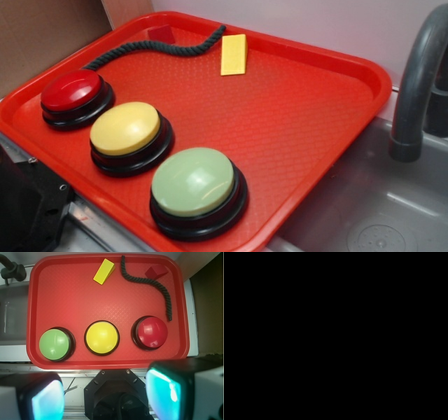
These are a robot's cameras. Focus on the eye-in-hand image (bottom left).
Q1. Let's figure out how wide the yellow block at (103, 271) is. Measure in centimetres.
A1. ~3.3 cm.

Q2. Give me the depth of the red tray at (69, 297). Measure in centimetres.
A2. ~30.1 cm.

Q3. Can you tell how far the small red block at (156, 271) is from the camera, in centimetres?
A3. ~29.3 cm.

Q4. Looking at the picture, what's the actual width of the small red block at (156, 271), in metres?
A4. ~0.037 m.

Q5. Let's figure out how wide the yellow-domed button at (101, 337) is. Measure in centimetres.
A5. ~8.1 cm.

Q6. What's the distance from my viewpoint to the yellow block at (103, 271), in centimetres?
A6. ~29.3 cm.

